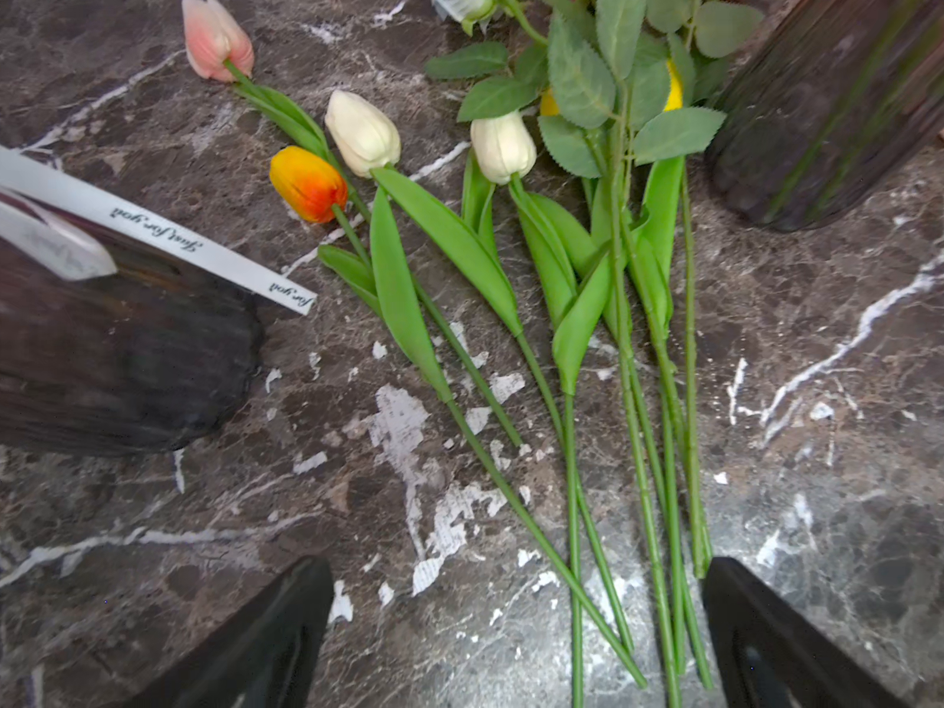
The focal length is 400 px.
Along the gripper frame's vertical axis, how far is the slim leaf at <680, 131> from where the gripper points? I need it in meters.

up: 0.092 meters

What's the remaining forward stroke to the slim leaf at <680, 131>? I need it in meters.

0.195 meters

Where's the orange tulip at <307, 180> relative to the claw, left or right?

left

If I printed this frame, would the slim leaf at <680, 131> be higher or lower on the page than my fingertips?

higher

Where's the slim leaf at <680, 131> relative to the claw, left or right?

right

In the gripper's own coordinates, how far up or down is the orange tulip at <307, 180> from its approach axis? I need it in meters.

up: 0.068 meters

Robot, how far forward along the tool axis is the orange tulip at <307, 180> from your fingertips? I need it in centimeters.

17.6 centimeters

